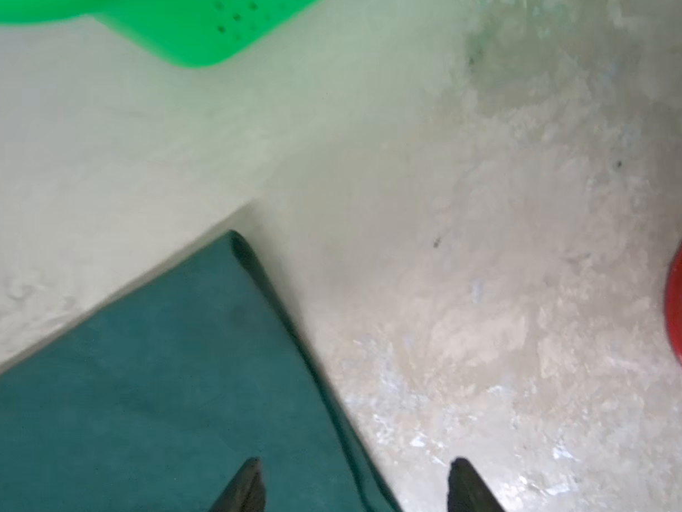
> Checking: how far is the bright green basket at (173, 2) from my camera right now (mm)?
127 mm
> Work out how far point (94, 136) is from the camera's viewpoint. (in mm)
189 mm
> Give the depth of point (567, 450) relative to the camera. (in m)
0.157 m
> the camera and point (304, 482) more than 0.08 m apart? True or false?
True
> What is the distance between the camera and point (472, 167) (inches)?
6.7 in
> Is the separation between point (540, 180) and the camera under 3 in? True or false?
False
